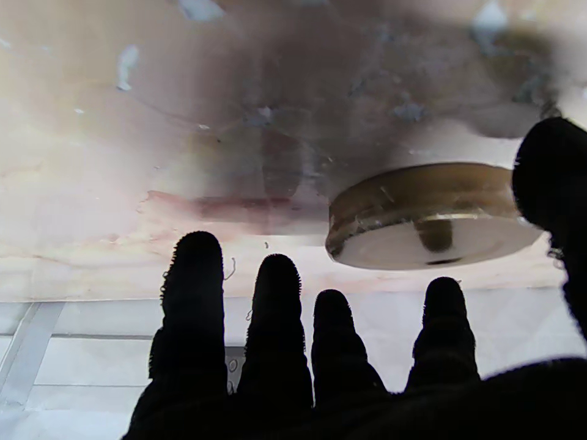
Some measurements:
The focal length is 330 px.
**Estimate the distance between the camera and the spot at [132, 44].**
2.7 inches.

**Say which is nearer to the lens: the spot at [200, 184] or the spot at [126, 380].**
The spot at [200, 184].

**The spot at [18, 322] vs the spot at [403, 165], which is nearer the lens?**
The spot at [403, 165].

**Let me know the depth of the spot at [89, 356].**
14.9 inches.

**Estimate how far from the lens the spot at [392, 357] is.**
15.2 inches.

**Calculate the distance from the spot at [89, 356] to the spot at [403, 165].**
15.8 inches.

**what is distance between the spot at [18, 322] and the spot at [126, 380]**
5.6 inches.

